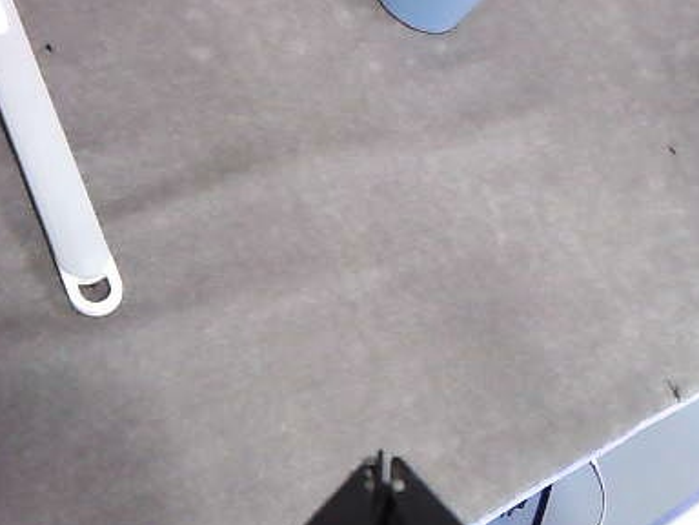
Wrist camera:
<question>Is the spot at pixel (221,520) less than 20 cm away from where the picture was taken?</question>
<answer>no</answer>
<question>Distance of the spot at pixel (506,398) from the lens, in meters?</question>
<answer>Somewhere near 0.359 m.</answer>
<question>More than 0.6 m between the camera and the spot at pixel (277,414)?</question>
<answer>no</answer>
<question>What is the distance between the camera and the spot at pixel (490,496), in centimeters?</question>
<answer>Close to 33.2 cm.</answer>
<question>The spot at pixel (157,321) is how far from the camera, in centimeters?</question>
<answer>Its depth is about 31.4 cm.</answer>
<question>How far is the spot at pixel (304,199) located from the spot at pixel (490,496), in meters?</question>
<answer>Estimated: 0.150 m.</answer>
